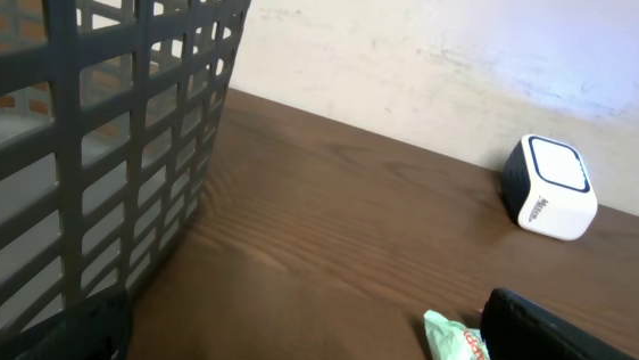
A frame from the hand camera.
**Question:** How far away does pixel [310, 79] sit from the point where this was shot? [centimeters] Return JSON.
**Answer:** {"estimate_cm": 59}

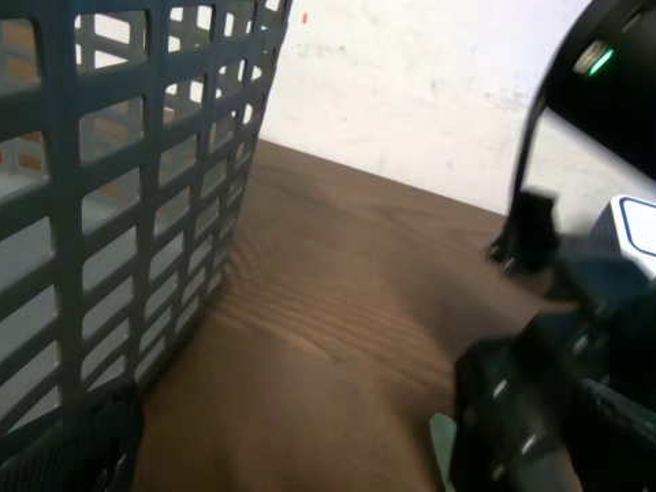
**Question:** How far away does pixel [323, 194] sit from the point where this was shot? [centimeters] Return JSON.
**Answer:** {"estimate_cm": 53}

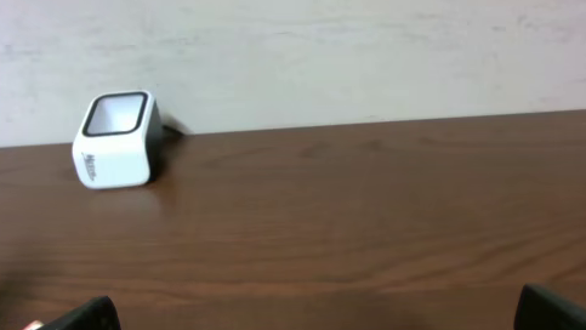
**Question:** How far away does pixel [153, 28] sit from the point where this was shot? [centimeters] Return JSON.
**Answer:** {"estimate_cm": 55}

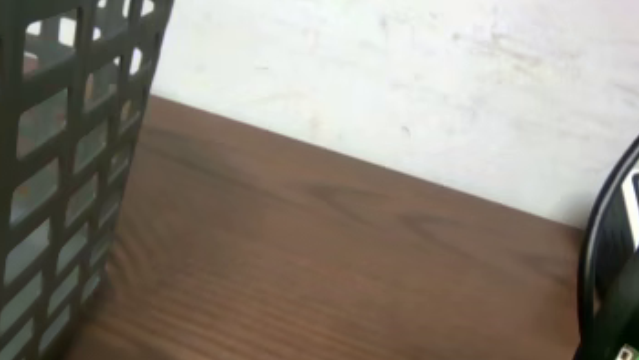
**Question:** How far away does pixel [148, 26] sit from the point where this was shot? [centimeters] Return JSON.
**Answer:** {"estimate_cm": 23}

